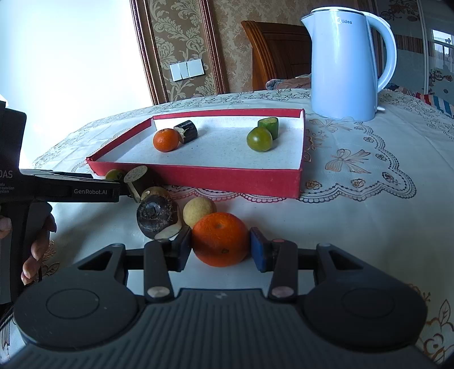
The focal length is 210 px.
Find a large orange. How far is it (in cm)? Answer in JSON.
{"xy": [220, 239], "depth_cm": 12.1}
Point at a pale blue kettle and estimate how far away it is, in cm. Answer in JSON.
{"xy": [345, 62], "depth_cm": 30.1}
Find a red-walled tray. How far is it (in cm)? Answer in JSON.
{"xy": [199, 174], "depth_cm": 22.3}
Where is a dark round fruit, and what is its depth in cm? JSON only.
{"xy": [156, 216], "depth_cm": 18.0}
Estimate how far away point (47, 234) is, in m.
0.16
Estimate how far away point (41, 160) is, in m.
0.52
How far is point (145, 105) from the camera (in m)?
0.97
